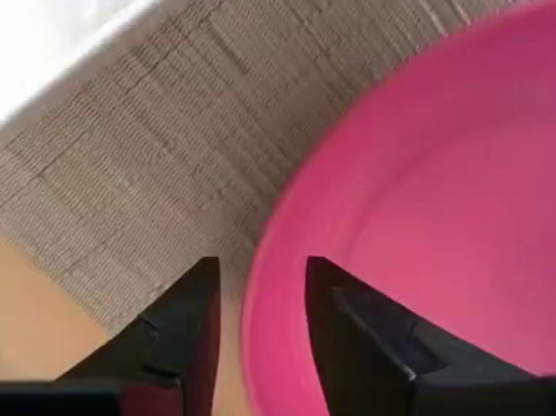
For the tool to point directly at the pink plate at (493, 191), does it move up or down in the camera picture? -> up
Please say whether the pink plate lies to the right of the robot's hand. -> yep
